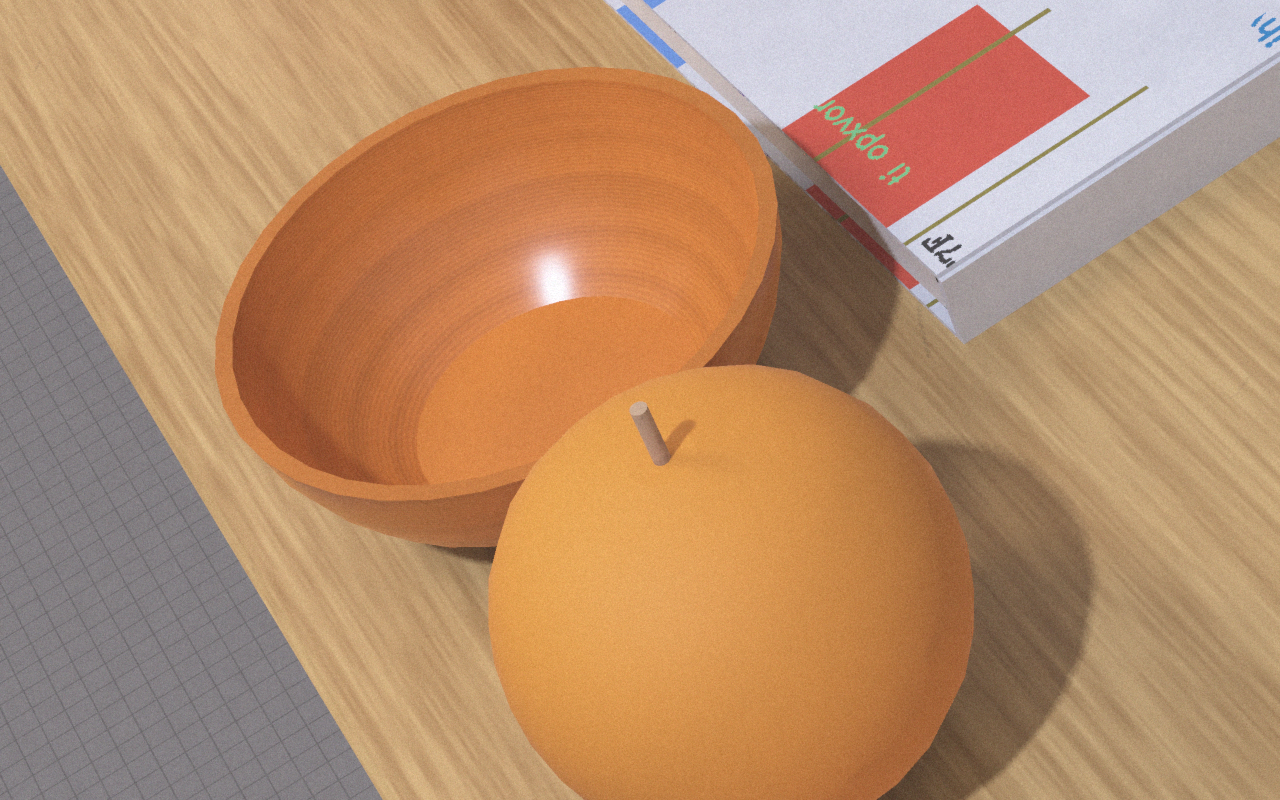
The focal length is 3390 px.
The camera's distance to pixel [801, 87] is greater than its distance to pixel [1030, 663] by 8.0 cm.
The bowl at pixel [494, 290] is at a depth of 57.3 cm.
Pixel [1068, 337] lies at roughly 53.4 cm from the camera.
Relative to the camera, pixel [56, 363] sits at a depth of 208.1 cm.
Pixel [475, 488] sits 50.1 cm from the camera.
The scene depth at pixel [456, 198] is 57.2 cm.
